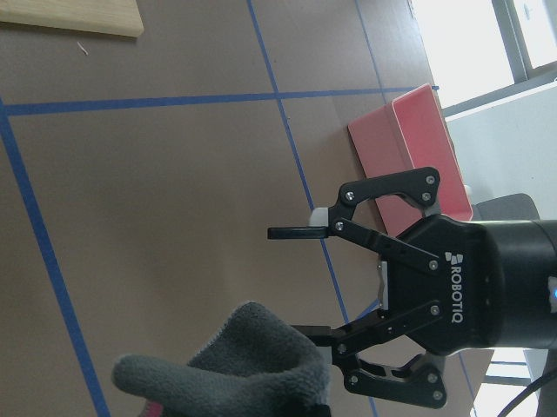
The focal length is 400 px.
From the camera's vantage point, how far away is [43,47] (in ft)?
1.255

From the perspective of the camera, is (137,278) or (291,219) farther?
(291,219)

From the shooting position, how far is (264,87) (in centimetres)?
61.8

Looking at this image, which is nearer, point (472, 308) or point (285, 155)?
point (472, 308)

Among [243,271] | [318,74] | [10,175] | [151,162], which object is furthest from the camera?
[318,74]

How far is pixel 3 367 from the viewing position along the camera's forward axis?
315 millimetres

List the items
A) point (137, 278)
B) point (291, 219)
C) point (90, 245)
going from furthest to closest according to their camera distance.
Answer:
1. point (291, 219)
2. point (137, 278)
3. point (90, 245)

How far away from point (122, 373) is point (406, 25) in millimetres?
1218

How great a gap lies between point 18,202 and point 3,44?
144mm

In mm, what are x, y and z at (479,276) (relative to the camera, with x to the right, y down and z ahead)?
(108, 36, 218)

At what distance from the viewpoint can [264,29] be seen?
644mm

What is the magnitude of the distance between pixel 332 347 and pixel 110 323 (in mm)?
244

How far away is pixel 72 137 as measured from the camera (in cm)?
38.8

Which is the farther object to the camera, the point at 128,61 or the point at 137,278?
the point at 128,61

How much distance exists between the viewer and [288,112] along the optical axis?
0.651 metres

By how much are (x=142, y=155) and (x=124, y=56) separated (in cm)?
11.4

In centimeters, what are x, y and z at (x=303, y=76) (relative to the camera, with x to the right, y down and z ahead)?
(4.2, -23.3, 70.2)

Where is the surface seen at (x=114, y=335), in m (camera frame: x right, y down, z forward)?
(-0.156, 0.119, 0.383)

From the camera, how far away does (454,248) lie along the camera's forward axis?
220 millimetres

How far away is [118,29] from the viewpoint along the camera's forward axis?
0.437 metres

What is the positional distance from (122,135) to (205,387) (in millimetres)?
338

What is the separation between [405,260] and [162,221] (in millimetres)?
300

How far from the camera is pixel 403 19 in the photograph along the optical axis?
1.126 m
